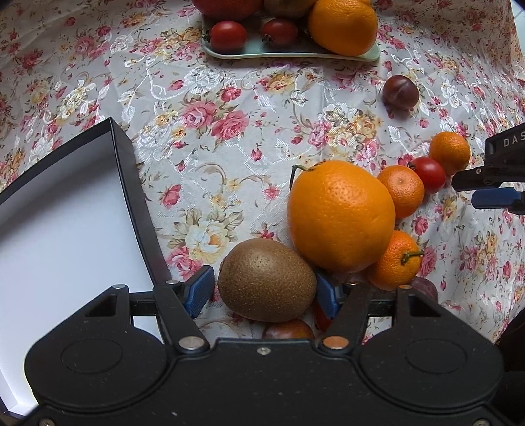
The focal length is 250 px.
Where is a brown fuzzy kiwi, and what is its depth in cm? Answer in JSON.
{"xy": [266, 279], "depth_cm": 12.4}
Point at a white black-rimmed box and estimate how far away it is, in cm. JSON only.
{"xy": [126, 170], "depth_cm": 13.6}
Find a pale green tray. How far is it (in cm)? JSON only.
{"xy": [295, 54], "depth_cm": 18.9}
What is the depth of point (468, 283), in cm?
17.9
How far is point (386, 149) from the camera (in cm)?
19.1
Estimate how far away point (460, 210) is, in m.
0.189
